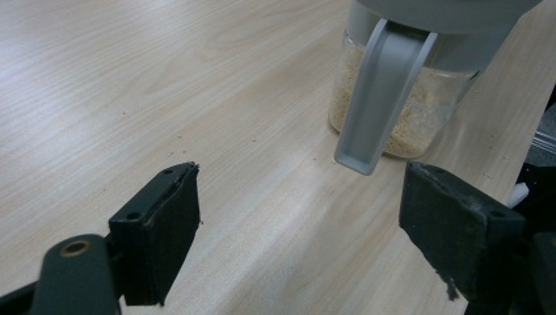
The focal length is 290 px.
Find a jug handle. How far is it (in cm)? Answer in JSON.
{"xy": [399, 47], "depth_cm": 11.2}
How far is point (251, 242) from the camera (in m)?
0.151
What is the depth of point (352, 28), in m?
0.148
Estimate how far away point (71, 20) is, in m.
0.293
